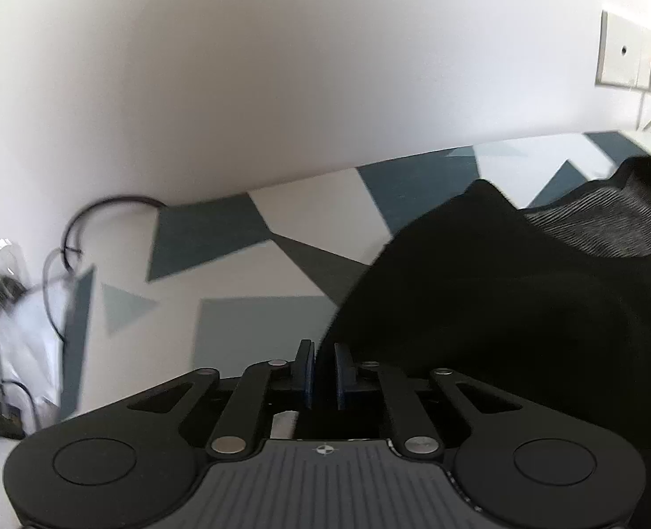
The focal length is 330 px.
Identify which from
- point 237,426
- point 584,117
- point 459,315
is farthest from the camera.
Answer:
point 584,117

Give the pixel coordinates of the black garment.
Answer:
(500, 310)

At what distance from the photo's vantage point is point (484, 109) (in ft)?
0.82

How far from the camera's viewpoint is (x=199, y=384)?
0.08 metres

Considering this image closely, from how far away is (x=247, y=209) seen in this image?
0.850ft

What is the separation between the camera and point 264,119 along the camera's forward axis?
241 millimetres

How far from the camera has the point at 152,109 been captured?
21.3 centimetres

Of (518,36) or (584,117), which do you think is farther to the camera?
(584,117)

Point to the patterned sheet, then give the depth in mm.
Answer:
(234, 288), 212 mm

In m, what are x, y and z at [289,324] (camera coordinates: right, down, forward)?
(-0.021, 0.034, 0.186)

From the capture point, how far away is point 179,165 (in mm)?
254

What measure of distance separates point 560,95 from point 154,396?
1.282ft

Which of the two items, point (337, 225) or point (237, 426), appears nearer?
point (237, 426)

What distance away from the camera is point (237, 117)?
0.24 meters

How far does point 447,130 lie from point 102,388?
347 mm

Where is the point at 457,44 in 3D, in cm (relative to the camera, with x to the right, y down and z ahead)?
(10.6, -17.8, 20.7)

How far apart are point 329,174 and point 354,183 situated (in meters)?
0.03

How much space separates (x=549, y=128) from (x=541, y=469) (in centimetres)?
34.5

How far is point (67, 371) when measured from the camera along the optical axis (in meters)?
0.19
